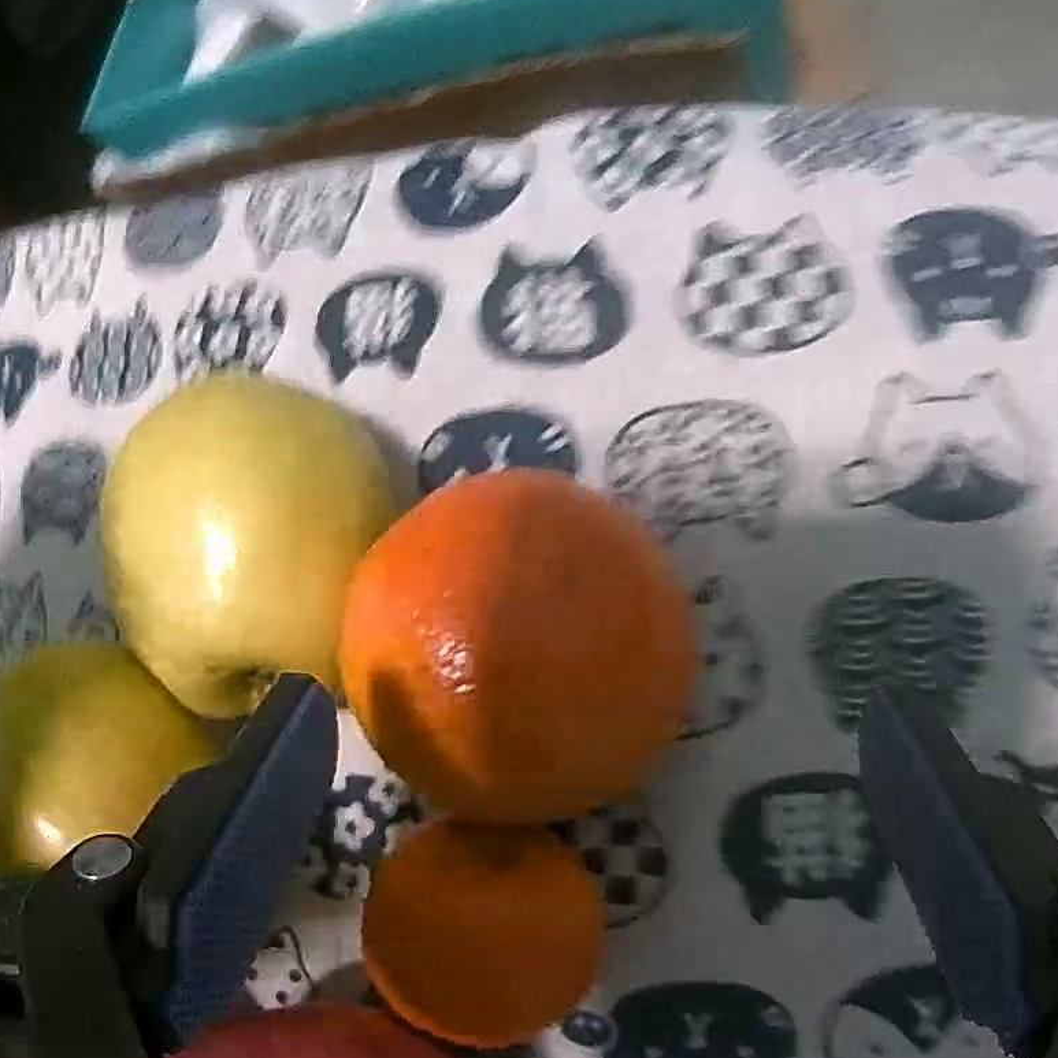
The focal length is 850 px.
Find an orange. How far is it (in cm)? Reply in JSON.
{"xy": [519, 642], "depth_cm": 13.7}
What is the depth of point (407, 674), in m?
0.140
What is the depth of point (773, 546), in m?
0.187
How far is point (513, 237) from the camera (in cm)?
21.5
